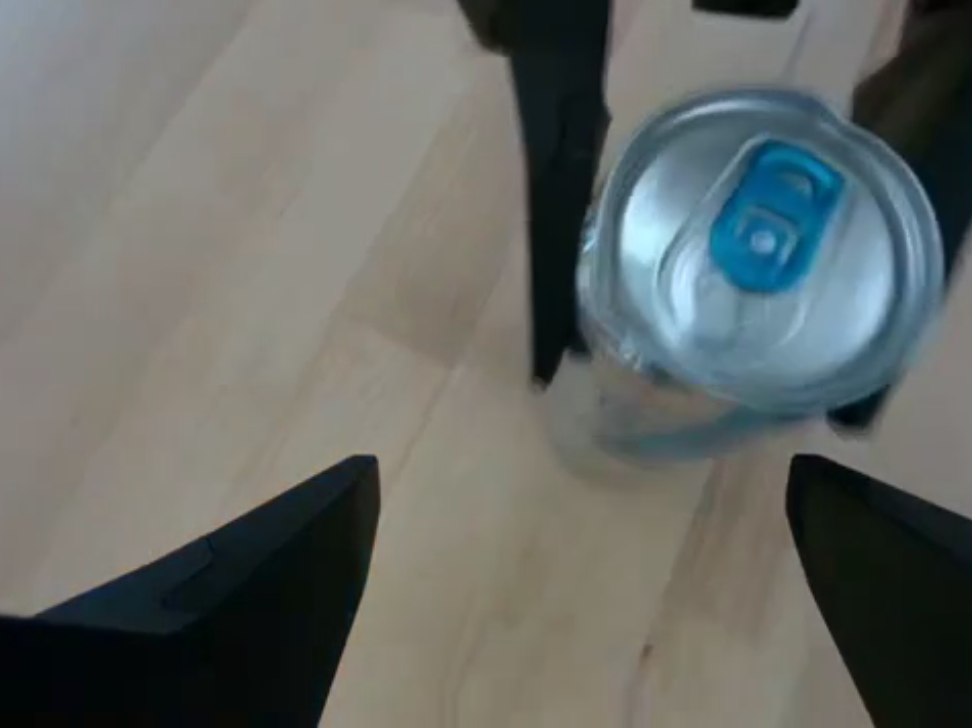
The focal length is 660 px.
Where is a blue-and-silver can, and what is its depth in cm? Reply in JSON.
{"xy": [762, 264], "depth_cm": 9.7}
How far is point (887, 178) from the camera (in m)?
0.102
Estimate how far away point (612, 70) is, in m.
0.268
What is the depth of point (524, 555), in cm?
21.3
